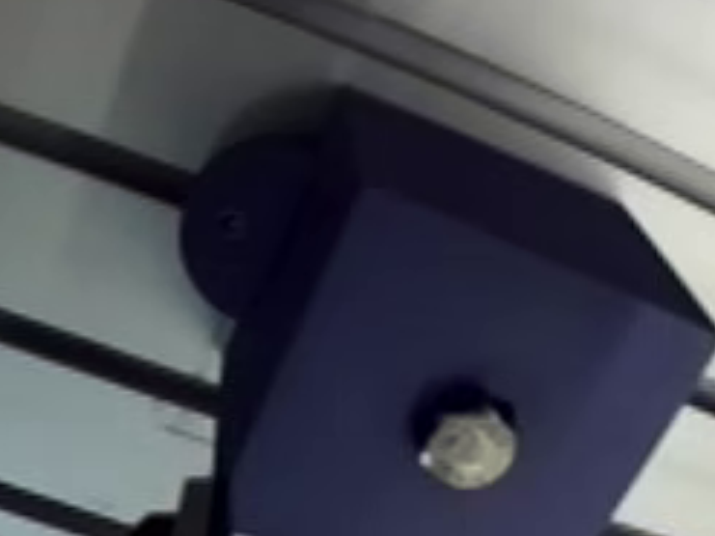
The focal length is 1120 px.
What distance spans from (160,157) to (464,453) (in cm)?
10.1

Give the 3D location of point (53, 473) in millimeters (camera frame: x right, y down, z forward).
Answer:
(-81, 54, 284)

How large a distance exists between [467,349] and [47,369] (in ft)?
0.41

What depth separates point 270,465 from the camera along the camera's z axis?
0.20 metres

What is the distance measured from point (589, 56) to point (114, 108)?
108 mm

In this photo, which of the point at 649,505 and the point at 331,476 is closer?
the point at 331,476

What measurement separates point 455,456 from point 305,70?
9.6cm

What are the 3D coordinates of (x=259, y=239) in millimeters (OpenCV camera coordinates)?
(-22, -6, 248)

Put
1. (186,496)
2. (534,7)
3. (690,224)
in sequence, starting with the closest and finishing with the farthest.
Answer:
(186,496)
(534,7)
(690,224)

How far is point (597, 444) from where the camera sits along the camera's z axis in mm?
207

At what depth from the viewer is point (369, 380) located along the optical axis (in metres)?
0.20

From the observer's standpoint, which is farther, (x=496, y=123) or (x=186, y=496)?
(x=496, y=123)

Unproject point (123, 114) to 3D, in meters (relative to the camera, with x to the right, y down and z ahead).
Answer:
(-0.053, -0.035, 0.247)

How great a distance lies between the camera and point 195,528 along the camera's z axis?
0.468 ft

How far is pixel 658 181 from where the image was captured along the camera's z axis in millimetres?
269

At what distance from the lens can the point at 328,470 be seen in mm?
205

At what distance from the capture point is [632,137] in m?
0.26

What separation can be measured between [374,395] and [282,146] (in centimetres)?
7.0

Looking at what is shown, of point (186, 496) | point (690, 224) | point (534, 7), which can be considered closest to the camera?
point (186, 496)

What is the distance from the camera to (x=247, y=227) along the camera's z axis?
0.811ft

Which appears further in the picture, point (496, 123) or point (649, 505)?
point (649, 505)

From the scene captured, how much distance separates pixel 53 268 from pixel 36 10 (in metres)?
0.06

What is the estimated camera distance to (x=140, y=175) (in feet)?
0.85
